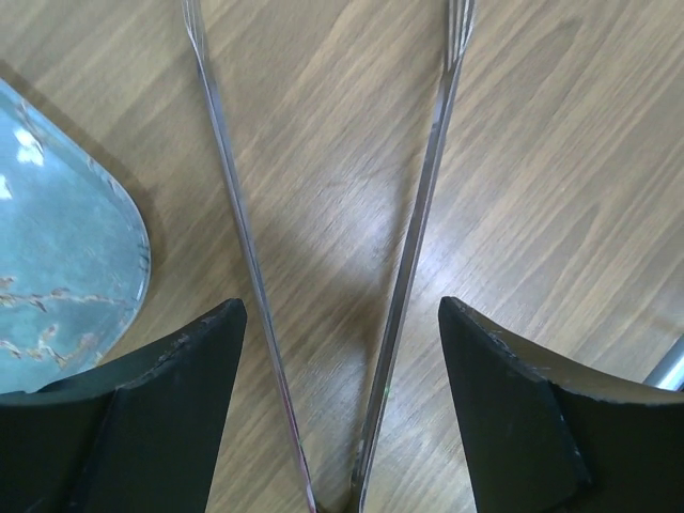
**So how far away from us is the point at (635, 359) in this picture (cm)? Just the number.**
21.1

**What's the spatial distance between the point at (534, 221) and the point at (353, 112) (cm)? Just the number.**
10.2

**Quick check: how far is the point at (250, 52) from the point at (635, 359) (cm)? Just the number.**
24.0

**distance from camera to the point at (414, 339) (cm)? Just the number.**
20.0

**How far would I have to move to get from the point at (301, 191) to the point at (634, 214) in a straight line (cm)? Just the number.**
16.6

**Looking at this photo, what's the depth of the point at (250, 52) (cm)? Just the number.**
18.6

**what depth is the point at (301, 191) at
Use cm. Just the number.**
19.2

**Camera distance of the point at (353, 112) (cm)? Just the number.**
19.2

